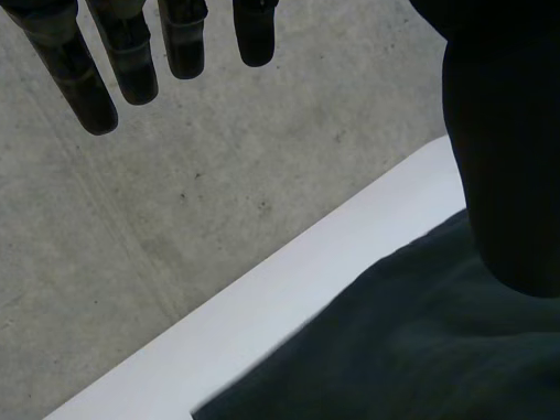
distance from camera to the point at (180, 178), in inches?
~25 in
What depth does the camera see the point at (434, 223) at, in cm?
~50 cm
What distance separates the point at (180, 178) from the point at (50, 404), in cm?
~34 cm
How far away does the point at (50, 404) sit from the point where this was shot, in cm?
~52 cm
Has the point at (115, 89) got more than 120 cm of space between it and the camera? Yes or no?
No
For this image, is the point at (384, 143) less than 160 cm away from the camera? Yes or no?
Yes
